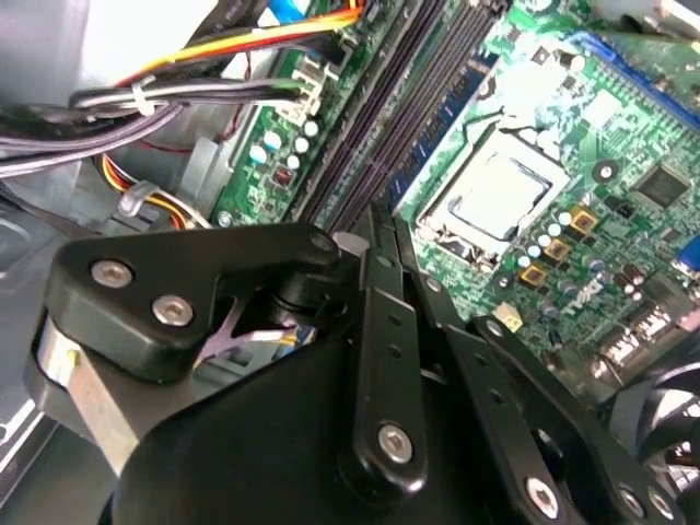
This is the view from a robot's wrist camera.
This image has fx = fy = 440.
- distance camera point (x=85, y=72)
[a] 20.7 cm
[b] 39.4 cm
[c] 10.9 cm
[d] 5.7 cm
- [a] 20.7 cm
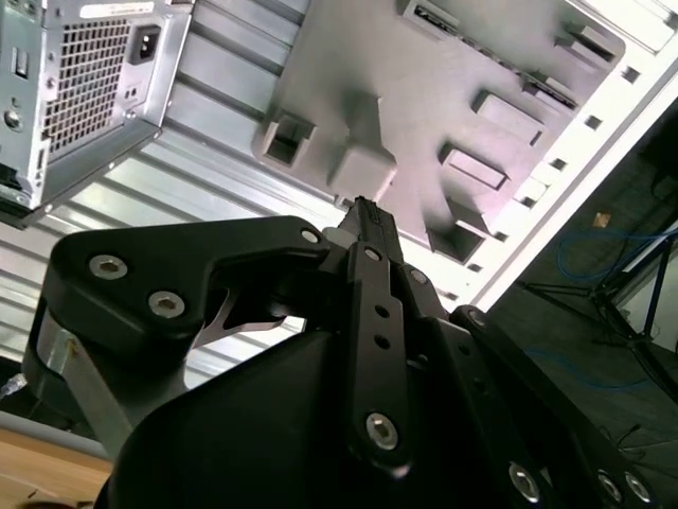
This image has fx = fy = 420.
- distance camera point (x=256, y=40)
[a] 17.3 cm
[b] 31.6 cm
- [b] 31.6 cm
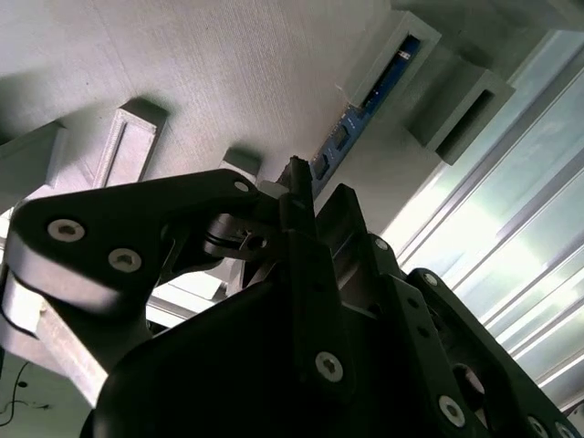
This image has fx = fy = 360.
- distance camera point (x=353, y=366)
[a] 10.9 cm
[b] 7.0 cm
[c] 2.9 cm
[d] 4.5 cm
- [b] 7.0 cm
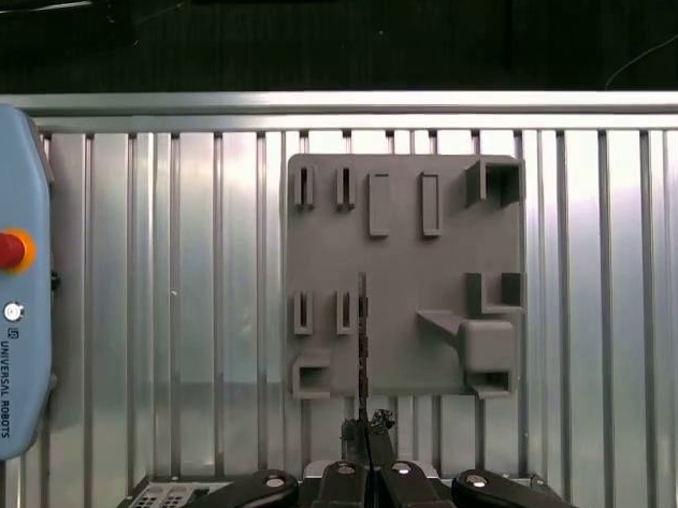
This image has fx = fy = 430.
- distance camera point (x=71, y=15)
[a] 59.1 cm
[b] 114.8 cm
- [b] 114.8 cm
